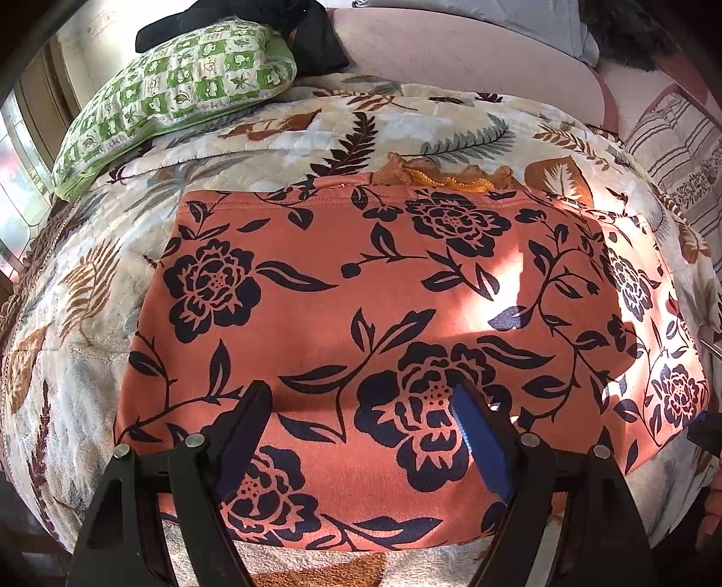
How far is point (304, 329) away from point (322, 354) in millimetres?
17

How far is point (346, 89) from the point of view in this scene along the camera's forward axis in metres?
0.368

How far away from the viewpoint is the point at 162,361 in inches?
5.18

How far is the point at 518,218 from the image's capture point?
7.05 inches

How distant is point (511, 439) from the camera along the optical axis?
0.071 m

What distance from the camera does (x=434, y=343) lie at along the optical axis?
0.450 feet

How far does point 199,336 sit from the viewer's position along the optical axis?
0.466 feet

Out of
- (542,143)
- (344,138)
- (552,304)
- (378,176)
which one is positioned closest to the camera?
(552,304)

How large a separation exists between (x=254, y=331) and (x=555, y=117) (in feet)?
2.140

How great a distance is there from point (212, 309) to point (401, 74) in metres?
0.502

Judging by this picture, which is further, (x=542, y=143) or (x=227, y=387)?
(x=542, y=143)

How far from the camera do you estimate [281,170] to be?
261 millimetres

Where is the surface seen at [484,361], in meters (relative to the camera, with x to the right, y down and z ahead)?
(0.065, 0.026, 0.131)

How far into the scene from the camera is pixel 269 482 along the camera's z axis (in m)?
0.105

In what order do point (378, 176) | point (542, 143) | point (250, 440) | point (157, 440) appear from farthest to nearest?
point (542, 143) → point (378, 176) → point (157, 440) → point (250, 440)

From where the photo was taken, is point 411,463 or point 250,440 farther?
point 411,463

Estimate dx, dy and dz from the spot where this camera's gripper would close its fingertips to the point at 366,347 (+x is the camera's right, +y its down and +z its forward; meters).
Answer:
(0.003, -0.016, 0.007)

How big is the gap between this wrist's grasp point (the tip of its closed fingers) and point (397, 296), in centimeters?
5.0

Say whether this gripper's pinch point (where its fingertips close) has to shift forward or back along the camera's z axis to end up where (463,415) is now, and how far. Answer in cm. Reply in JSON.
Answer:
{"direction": "back", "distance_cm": 3.1}

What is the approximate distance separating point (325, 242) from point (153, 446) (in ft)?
0.524

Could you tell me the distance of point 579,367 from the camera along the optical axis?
0.401 ft

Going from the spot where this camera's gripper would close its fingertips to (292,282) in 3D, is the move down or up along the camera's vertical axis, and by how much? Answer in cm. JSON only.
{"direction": "up", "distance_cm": 5.1}

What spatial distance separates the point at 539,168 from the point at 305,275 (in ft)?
1.111

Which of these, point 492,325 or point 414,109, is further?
point 414,109

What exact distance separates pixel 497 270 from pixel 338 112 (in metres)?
0.308

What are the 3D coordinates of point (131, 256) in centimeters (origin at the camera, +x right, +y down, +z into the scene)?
(-22.6, -5.3, 20.1)

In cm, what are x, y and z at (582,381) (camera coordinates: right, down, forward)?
(13.0, 4.2, 11.9)
